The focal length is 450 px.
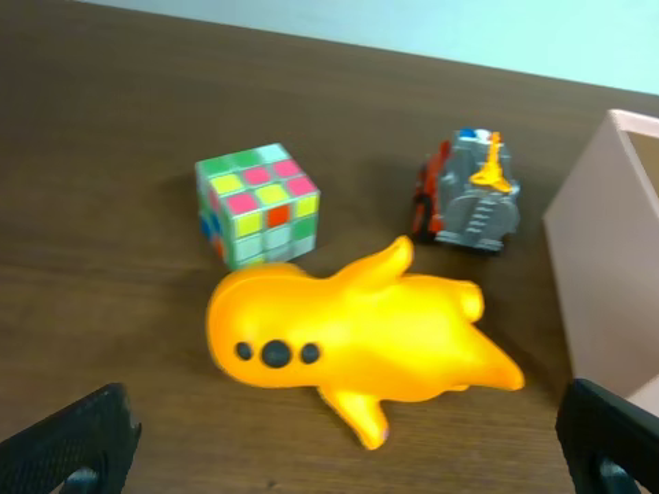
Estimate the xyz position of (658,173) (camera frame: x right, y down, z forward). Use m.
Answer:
(0.244, -0.054, 0.316)

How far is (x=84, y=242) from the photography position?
296mm

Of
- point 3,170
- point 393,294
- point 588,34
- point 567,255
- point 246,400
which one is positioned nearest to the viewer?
point 393,294

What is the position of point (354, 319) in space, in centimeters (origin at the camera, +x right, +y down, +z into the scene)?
(1.2, 3.3, 20.6)

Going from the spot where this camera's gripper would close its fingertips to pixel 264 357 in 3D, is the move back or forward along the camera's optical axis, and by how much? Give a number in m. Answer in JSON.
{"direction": "forward", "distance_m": 0.102}

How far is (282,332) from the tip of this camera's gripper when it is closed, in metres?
0.107

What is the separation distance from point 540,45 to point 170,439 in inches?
23.60

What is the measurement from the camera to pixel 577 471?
0.086 metres

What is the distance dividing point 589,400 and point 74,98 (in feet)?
1.514

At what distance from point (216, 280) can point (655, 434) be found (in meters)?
0.252

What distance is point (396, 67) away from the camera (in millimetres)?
539

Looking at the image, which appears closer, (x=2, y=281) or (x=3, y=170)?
(x=2, y=281)

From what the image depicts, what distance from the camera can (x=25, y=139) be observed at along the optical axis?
36.2 cm

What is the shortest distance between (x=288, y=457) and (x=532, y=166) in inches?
13.78

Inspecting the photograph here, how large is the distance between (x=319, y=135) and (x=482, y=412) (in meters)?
0.278

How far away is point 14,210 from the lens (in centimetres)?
30.9

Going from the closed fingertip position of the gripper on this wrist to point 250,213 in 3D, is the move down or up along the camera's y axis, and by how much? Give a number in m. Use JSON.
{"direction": "up", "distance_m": 0.053}

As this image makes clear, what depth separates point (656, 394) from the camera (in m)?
0.202

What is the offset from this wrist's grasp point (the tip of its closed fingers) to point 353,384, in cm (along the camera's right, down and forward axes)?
(0.8, 3.2, 11.8)

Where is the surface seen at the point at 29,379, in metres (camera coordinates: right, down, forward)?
(-0.151, 0.067, 0.230)

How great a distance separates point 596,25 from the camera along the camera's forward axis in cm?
53.4

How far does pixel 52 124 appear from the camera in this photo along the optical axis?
0.379 meters

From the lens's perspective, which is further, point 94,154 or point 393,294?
point 94,154

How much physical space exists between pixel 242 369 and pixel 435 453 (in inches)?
4.29

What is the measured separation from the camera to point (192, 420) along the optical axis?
0.225 metres

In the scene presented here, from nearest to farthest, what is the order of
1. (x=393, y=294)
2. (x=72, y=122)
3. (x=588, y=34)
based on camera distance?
(x=393, y=294) → (x=72, y=122) → (x=588, y=34)

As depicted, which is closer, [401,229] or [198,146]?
[401,229]
